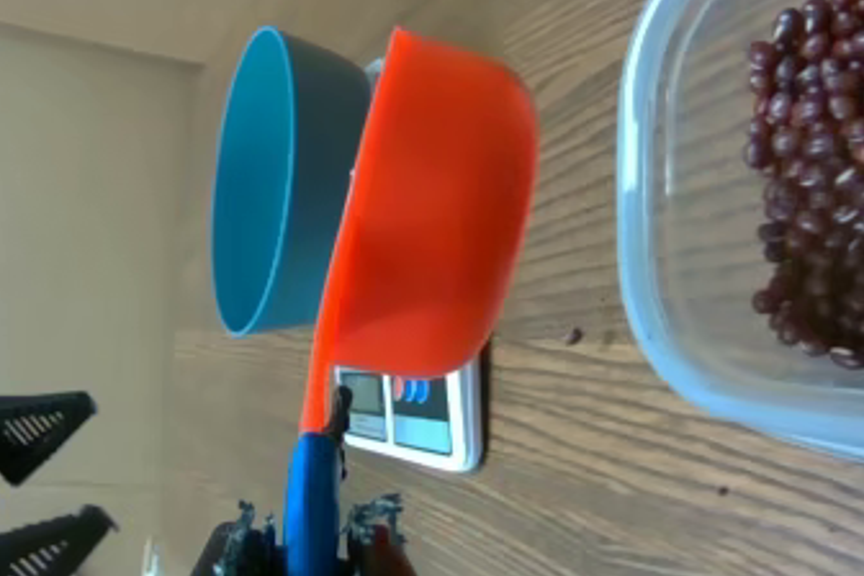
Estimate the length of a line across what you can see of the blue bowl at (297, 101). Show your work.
Physical span ≈ 16.3 cm
Edges: (242, 332), (312, 44)
Span in the image = √((312 − 242)² + (332 − 44)²) = 296 px
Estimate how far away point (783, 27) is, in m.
0.201
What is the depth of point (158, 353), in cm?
120.4
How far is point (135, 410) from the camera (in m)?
1.191
